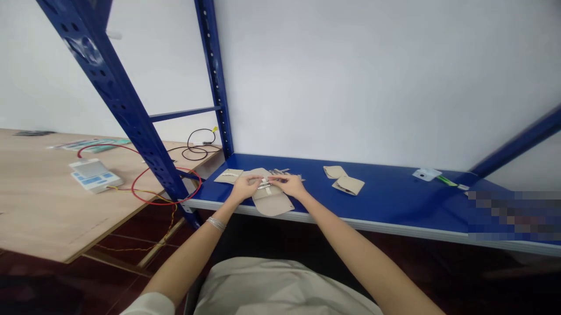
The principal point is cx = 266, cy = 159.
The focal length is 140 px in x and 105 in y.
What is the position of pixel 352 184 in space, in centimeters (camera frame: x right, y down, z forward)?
(30.0, 11.6, 48.3)

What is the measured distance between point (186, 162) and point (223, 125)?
0.890ft

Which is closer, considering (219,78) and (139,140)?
(139,140)

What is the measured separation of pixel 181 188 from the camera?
405 mm

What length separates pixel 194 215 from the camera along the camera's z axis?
50.1 cm

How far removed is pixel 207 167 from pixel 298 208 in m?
0.66

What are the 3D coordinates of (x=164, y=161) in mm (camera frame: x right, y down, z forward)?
(-241, 7, 327)

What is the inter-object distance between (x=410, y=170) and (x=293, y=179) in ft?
1.77

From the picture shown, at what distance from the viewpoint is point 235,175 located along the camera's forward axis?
523 millimetres

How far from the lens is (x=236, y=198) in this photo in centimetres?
36.8

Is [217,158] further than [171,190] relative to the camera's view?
Yes

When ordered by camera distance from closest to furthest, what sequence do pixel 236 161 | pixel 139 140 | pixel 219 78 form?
pixel 139 140 → pixel 219 78 → pixel 236 161

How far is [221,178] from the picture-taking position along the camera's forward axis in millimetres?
505

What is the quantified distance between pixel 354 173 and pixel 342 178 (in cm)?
13.6

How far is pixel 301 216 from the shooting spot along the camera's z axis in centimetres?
37.2

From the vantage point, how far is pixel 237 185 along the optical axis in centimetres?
39.8

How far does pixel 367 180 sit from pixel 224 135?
2.332ft

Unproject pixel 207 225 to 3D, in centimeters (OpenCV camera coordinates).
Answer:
(-13.5, 20.5, 31.9)

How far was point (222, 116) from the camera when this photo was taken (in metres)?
0.61

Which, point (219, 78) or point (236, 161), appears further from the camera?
point (236, 161)

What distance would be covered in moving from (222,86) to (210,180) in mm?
485

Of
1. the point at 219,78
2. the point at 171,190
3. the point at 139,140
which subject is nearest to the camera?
the point at 139,140

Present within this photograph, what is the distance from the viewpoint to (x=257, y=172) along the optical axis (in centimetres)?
53.5
